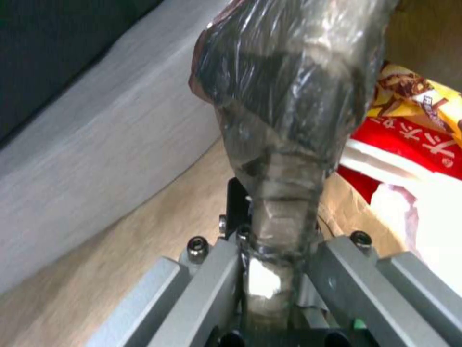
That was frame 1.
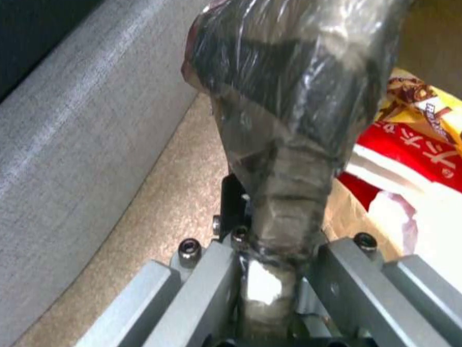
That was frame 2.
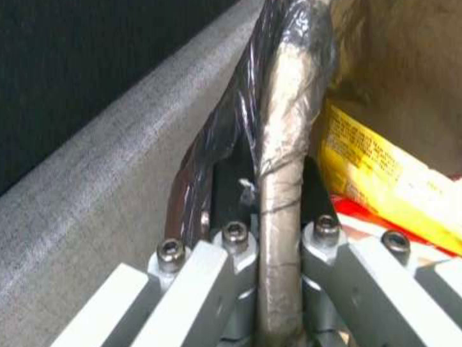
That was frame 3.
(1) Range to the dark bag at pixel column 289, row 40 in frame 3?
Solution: The distance from the camera to the dark bag at pixel column 289, row 40 in frame 3 is 3.9 in.
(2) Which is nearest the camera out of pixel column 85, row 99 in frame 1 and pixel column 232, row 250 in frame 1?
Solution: Of pixel column 85, row 99 in frame 1 and pixel column 232, row 250 in frame 1, the lower depth value goes to pixel column 232, row 250 in frame 1.
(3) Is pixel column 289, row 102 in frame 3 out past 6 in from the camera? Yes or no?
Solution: no
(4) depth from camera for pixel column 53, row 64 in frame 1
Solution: From the lens, pixel column 53, row 64 in frame 1 is about 6.8 in away.
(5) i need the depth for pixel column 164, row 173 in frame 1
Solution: The range from the camera to pixel column 164, row 173 in frame 1 is 12.3 in.
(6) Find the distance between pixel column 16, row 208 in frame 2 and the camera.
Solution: Along the camera's viewing axis, pixel column 16, row 208 in frame 2 is 8.2 in out.
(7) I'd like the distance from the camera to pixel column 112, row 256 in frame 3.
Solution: Pixel column 112, row 256 in frame 3 has a depth from the camera of 10.8 in.
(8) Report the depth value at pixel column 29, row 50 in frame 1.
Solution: From the lens, pixel column 29, row 50 in frame 1 is about 6.3 in away.
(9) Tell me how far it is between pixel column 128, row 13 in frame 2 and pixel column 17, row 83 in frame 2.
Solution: The segment joining pixel column 128, row 13 in frame 2 and pixel column 17, row 83 in frame 2 has a length of 4.2 in.
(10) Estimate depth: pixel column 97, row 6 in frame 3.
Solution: Pixel column 97, row 6 in frame 3 appears at a camera distance of 7.5 in.
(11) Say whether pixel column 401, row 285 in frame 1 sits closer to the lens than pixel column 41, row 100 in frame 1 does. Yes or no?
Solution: yes
